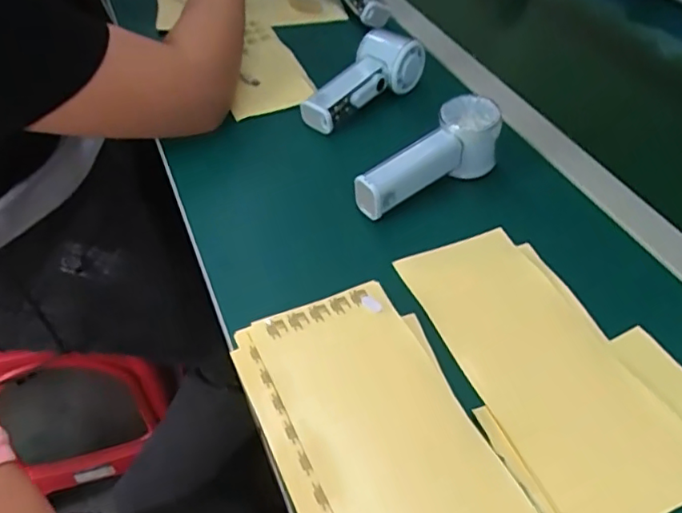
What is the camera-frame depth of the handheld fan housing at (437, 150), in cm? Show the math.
Edge pixels: (368, 218), (499, 108)
Physical size parallel to the image plane ≈ 15.6 cm
Apparent size = √((499 - 368)² + (218 - 108)²) = 171 px
Focal length ≈ 570 px
Depth = focal length · physical size / apparent size = 570 · 15.6 / 171 = 52.0 cm
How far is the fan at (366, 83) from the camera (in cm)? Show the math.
Edge pixels: (411, 38), (322, 133)
Physical size parallel to the image plane ≈ 14.1 cm
Apparent size = √((411 - 322)² + (133 - 38)²) = 130 px
Depth = focal length · physical size / apparent size = 570 · 14.1 / 130 = 61.8 cm
